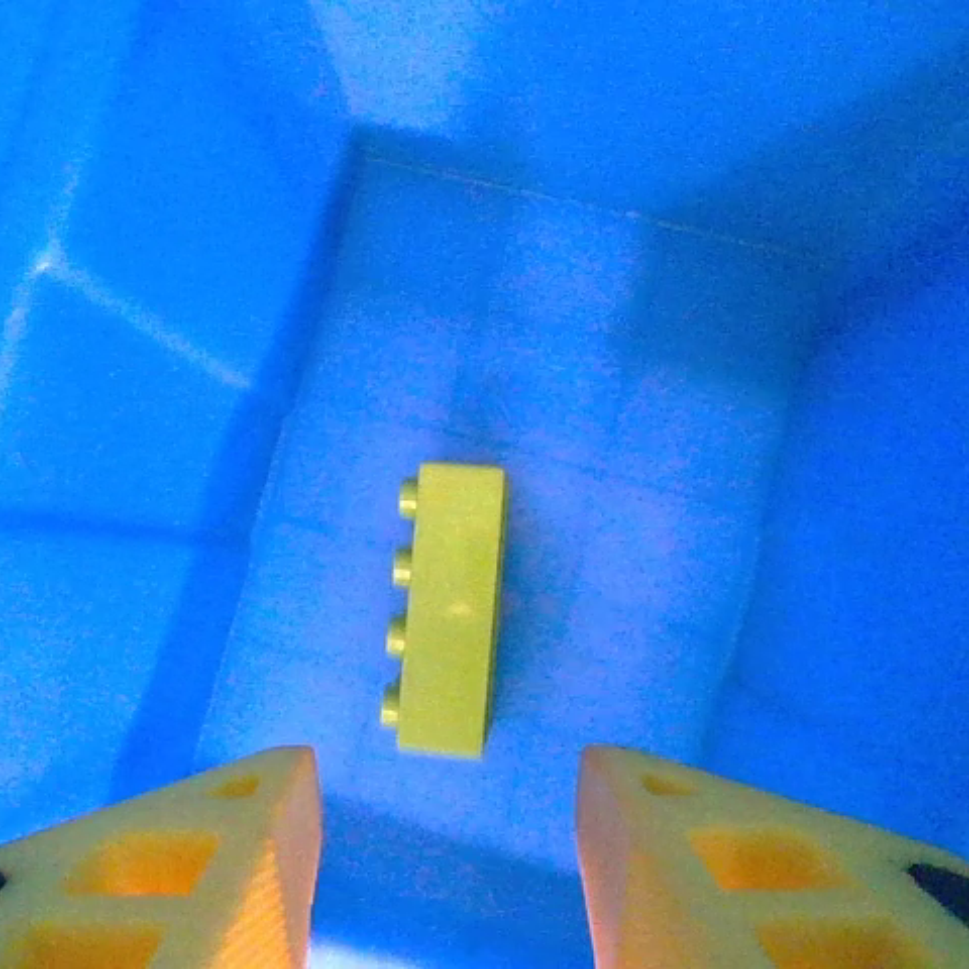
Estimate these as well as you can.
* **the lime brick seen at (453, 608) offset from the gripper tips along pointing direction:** 8 cm.
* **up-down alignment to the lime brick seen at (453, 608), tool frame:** Down by 3 cm.
